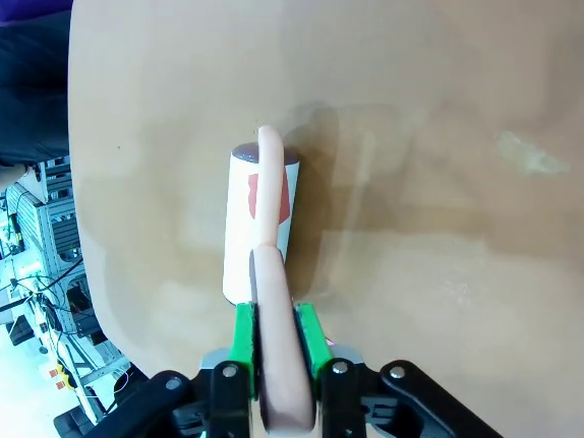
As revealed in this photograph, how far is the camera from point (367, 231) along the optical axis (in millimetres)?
215

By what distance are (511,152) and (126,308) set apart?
48.8 cm

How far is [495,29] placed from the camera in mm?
142

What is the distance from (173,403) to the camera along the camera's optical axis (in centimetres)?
9.8

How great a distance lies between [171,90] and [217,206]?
11.3 cm

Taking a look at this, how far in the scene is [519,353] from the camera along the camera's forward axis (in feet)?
0.550

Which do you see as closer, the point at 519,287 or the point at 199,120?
the point at 519,287

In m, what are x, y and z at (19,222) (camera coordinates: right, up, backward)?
(-1.320, -0.001, -1.449)

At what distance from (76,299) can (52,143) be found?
1131mm

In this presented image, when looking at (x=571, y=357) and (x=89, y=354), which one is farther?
(x=89, y=354)

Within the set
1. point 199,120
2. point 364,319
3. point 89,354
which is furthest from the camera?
point 89,354

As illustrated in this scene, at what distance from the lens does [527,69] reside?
0.138 m

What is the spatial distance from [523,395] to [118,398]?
178.1 cm

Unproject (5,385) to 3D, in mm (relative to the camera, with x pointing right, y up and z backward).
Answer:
(-2681, -1529, -2426)

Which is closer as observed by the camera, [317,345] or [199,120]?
[317,345]

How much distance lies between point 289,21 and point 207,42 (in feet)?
0.268

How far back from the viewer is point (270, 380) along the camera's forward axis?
120 millimetres

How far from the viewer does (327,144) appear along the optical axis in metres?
0.219

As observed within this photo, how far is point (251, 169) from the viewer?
0.203 meters

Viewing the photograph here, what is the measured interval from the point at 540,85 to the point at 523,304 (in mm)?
110

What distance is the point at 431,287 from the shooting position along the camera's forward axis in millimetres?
196

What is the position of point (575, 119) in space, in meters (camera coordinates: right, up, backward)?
(0.130, 0.047, -0.130)

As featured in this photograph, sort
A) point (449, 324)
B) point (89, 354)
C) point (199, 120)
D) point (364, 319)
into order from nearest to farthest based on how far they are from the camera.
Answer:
point (449, 324), point (364, 319), point (199, 120), point (89, 354)
